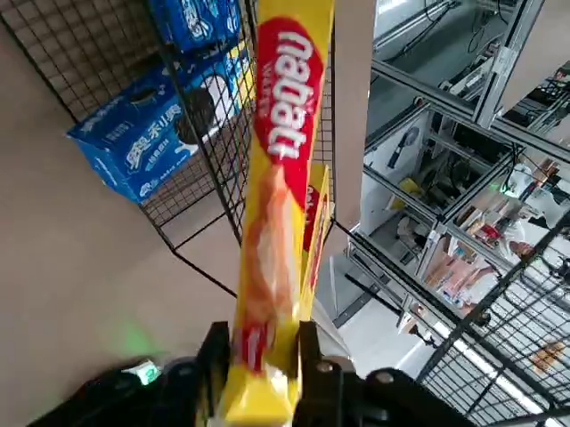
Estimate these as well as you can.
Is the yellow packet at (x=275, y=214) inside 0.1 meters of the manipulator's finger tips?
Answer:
yep
